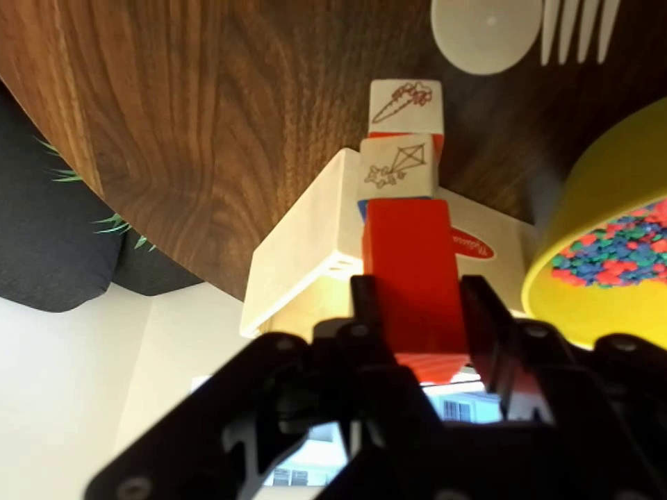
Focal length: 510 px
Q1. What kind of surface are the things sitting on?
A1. A dark brown wooden tabletop.

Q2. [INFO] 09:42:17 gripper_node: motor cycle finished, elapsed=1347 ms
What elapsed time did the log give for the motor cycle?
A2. The log gave an elapsed time of 1347 ms.

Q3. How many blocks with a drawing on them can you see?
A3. There are two blocks with drawings on them.

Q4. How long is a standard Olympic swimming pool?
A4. A standard Olympic swimming pool is 50 meters long.

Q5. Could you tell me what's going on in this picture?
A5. A black gripper holds a red block near two picture blocks and a pale wooden box on a dark wooden table, with a yellow container of colorful bits and some white utensils nearby.

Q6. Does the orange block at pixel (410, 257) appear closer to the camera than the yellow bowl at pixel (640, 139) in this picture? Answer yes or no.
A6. Yes.

